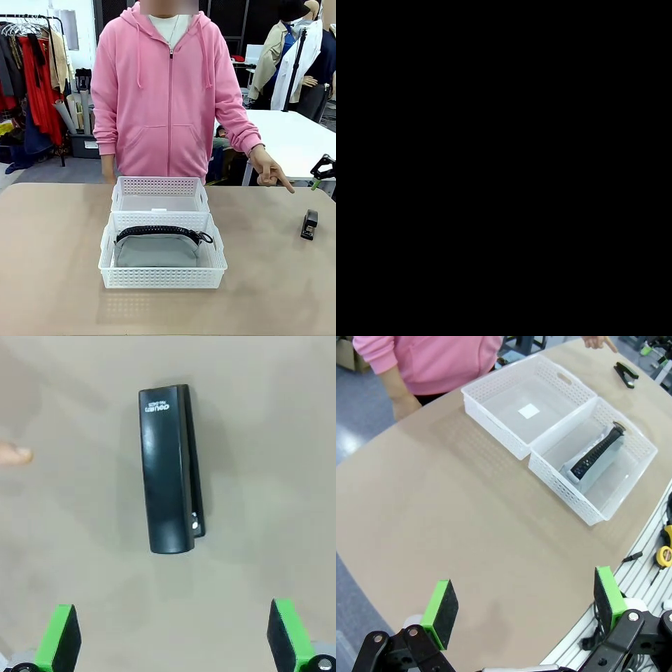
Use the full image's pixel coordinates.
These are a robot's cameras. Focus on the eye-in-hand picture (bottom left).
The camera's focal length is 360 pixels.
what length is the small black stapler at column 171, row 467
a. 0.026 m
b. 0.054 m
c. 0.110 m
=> c.
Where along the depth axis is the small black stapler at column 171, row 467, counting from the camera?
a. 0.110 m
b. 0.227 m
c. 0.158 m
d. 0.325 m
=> b.
